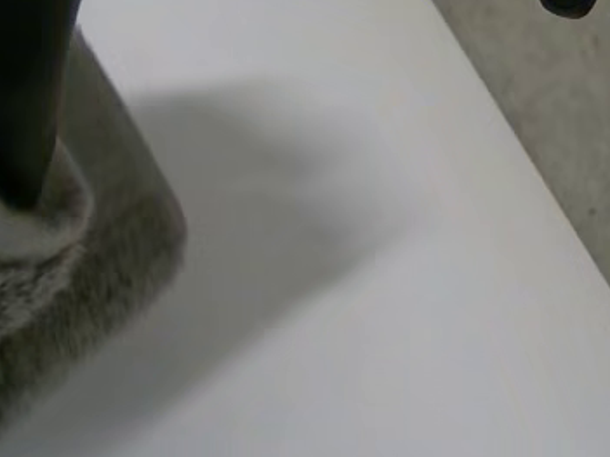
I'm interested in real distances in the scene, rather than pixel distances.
Input: What's the length of the vector from the spot at x=232, y=101 to the spot at x=252, y=214? A rough figure will do. Write numbers in words.
Output: fifty-two millimetres
Input: Measure how far the spot at x=244, y=75 and the spot at x=475, y=259 are from each other. A rough figure will do. Write numbers in words.
Output: one hundred fifty-seven millimetres
Input: What's the length of the vector from the spot at x=108, y=358 to the spot at x=468, y=386? A rough figure will do. Write numbers in words.
Output: one hundred sixty-six millimetres
Input: the depth at the spot at x=475, y=259? A rough figure will do. Write numbers in words.
Output: three hundred fifty-four millimetres
Input: i need the depth for the spot at x=562, y=127
A rough figure will do. Write numbers in words.
Output: four hundred eighty-four millimetres
